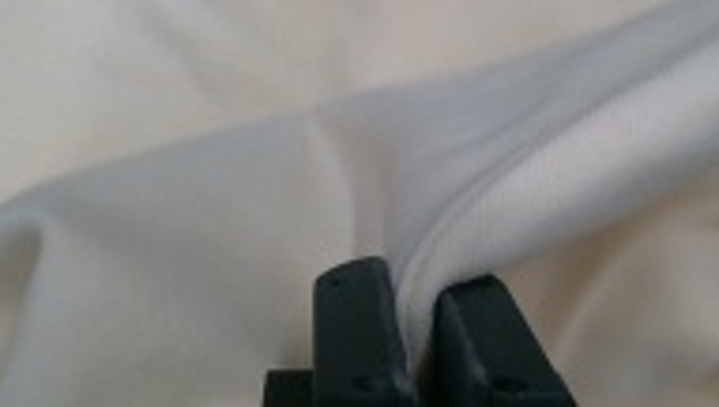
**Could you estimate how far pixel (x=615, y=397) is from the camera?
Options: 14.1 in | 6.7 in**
6.7 in

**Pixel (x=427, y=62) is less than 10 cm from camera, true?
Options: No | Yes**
No

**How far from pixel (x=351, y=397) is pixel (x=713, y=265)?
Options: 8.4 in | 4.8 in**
4.8 in

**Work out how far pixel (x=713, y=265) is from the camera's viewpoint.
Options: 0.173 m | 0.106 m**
0.173 m

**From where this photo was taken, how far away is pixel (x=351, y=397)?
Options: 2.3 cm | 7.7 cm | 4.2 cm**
7.7 cm

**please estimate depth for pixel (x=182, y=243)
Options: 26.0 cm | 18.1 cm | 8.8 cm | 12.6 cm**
18.1 cm

